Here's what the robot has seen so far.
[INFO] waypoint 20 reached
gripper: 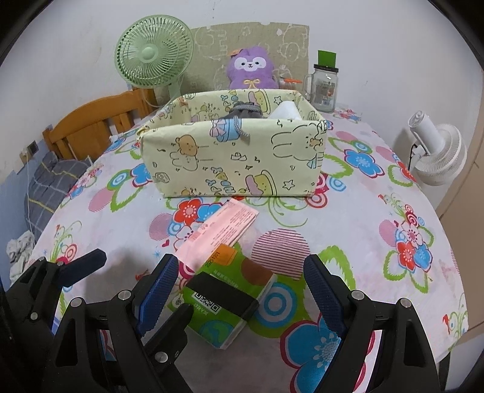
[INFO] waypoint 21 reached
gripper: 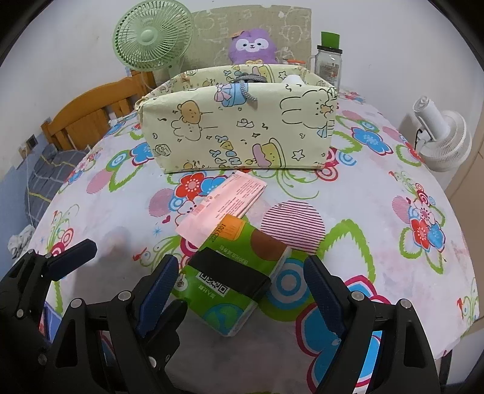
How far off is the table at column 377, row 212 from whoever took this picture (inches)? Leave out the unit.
6.2
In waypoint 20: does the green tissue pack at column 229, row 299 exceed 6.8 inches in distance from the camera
No
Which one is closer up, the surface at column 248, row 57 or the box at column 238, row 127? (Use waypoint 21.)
box at column 238, row 127
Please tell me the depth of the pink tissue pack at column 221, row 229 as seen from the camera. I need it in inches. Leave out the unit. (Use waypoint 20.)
7.2
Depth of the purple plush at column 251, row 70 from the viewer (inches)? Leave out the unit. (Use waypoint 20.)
16.4
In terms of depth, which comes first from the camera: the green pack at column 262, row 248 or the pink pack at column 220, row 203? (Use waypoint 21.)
green pack
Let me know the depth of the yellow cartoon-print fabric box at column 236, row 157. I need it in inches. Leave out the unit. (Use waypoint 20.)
7.0
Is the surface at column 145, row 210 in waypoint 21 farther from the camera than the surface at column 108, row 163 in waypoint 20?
No
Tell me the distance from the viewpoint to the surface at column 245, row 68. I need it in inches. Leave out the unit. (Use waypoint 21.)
9.0
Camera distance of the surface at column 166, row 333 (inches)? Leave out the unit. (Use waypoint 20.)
3.1
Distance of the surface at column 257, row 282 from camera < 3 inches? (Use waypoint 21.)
No
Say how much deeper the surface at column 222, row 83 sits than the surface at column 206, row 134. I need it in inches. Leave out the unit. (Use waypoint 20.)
15.1
